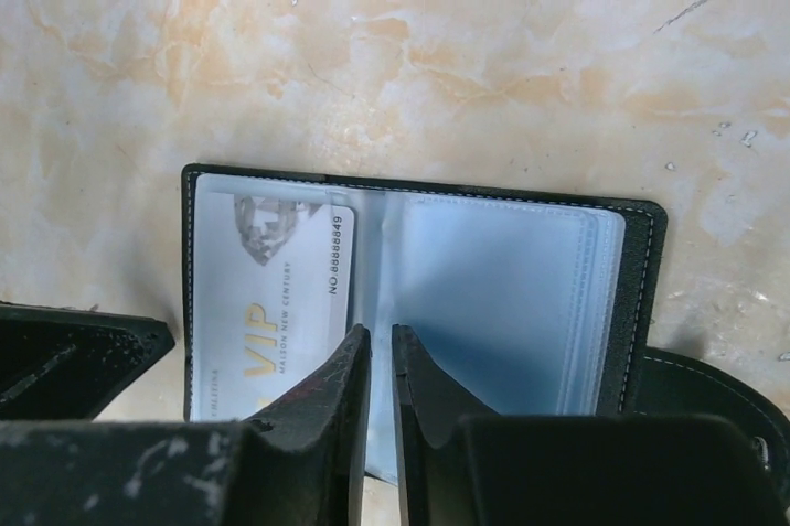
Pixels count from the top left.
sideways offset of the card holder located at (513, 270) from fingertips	Right by 0.036 m
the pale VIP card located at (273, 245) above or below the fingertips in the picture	Above
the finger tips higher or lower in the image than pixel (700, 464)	Higher
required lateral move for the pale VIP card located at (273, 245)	Left
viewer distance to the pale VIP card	0.157 m
